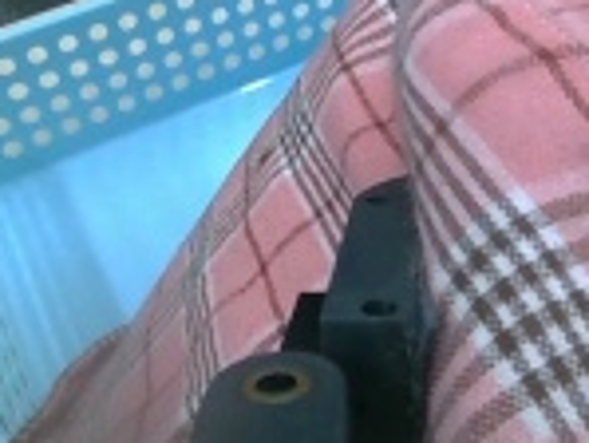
1. Can you tell how far the basket at (65,120) is from the camera in inches? Round it.
18
2. Find the depth of point (92,33). In inches, please. Round it.
17
3. Work out how far point (215,17) is from the camera's viewpoint. In inches, please. Round it.
18
4. Along the viewing direction, how far away is point (424,247) in inches? Round it.
3
5. Need depth of point (539,53) from the camera. In inches, please. Round it.
3
